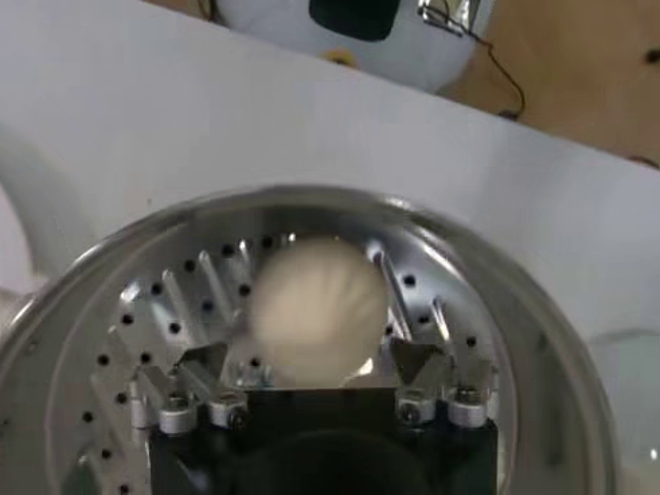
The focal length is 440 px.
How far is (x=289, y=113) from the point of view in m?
0.387

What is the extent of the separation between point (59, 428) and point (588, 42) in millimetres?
1348

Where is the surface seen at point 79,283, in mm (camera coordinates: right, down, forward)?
(-113, 16, 192)

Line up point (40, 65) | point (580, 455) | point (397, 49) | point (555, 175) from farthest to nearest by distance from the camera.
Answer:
point (397, 49) > point (555, 175) > point (40, 65) > point (580, 455)

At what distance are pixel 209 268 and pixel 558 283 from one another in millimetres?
336

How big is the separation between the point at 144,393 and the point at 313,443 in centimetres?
6.7

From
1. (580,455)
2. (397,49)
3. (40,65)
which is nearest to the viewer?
(580,455)

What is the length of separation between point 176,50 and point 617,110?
1.191 metres

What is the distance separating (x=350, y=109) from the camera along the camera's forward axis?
0.393 m

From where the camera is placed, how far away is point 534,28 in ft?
3.678

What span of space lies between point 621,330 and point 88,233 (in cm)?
50.6

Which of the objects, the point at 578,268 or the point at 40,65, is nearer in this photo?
the point at 40,65

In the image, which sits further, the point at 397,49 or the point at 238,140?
the point at 397,49

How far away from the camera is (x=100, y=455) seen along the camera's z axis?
247 millimetres

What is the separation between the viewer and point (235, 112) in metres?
0.381

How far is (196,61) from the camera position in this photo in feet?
1.222

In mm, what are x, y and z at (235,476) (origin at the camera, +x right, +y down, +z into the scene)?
(-27, 65, 122)

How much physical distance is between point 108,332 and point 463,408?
0.635ft

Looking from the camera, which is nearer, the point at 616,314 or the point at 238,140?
the point at 238,140

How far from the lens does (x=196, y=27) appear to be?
1.213 ft

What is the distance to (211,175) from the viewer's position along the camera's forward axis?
0.384m

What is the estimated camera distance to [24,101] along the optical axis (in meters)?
0.356

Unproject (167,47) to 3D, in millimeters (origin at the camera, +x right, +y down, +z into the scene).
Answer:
(-138, -169, 368)
